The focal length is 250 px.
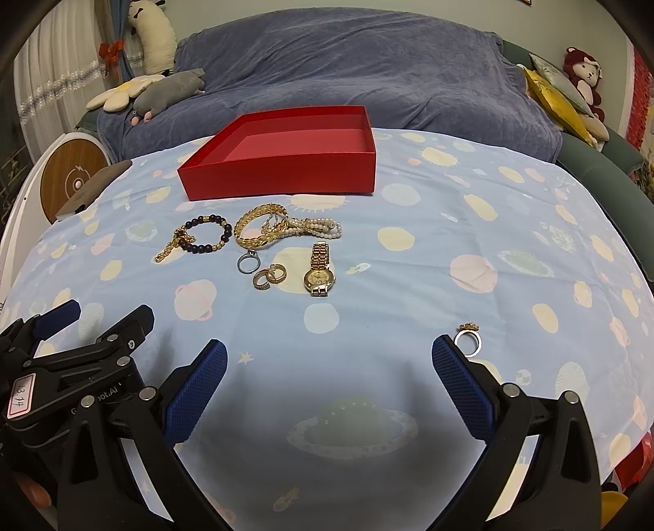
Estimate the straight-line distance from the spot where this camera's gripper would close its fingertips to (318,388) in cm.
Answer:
4.1

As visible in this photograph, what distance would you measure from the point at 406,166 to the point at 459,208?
0.104 m

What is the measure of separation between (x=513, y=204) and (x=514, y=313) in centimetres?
18.9

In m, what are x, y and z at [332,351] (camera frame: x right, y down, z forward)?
(0.004, 0.056, 0.158)

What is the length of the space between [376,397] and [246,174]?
0.832ft

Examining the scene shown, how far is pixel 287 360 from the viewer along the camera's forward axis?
154 millimetres

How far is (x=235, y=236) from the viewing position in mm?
230

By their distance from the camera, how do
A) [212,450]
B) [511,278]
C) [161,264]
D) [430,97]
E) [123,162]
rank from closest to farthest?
[212,450]
[511,278]
[161,264]
[123,162]
[430,97]

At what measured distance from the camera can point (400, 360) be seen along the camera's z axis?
0.494ft

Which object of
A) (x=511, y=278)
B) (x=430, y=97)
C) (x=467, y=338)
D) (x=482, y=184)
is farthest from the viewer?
(x=430, y=97)

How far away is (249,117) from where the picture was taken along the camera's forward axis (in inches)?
16.37

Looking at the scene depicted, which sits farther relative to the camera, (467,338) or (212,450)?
(467,338)

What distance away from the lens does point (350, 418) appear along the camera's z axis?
0.420 ft

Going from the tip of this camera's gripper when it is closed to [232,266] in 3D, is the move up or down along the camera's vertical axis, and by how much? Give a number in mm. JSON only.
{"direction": "up", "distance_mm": 36}

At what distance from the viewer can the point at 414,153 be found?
0.357 m

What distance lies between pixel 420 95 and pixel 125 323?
1.043m

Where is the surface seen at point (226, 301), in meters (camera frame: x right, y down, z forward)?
(-0.080, 0.028, 0.187)

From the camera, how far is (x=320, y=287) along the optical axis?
0.187 meters

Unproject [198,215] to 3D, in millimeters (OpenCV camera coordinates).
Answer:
(-152, -59, 266)

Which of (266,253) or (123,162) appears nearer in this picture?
(266,253)

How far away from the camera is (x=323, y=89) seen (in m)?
0.765

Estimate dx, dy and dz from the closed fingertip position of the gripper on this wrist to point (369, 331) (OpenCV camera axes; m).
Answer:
(0.028, 0.008, 0.037)

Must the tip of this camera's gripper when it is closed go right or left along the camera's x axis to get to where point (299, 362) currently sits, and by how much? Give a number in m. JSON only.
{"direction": "left", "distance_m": 0.019}

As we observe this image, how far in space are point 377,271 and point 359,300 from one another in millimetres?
32

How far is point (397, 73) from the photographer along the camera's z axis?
0.903 meters

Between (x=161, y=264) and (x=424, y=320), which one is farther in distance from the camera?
(x=161, y=264)

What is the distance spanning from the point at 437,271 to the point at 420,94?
906 millimetres
